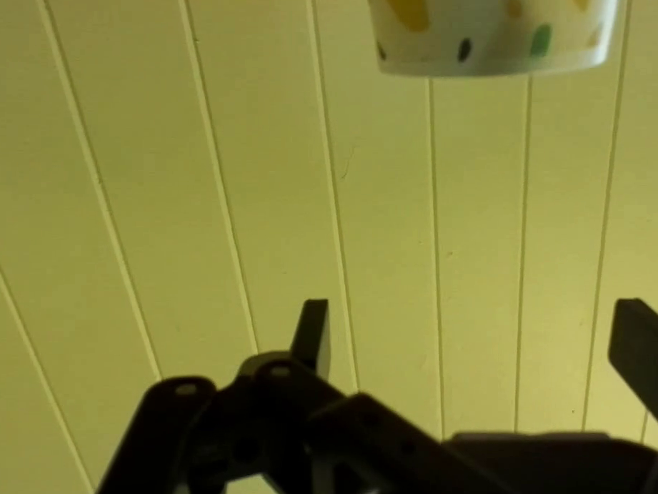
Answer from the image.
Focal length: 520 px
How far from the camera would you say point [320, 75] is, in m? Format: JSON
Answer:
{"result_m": 0.371}
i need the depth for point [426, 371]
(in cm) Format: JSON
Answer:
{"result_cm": 47.6}
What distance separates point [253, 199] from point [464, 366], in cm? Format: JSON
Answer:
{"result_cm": 24.6}
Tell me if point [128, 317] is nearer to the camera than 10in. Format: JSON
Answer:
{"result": false}
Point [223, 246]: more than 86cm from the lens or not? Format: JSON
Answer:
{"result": false}
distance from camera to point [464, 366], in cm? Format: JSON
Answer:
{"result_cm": 47.8}
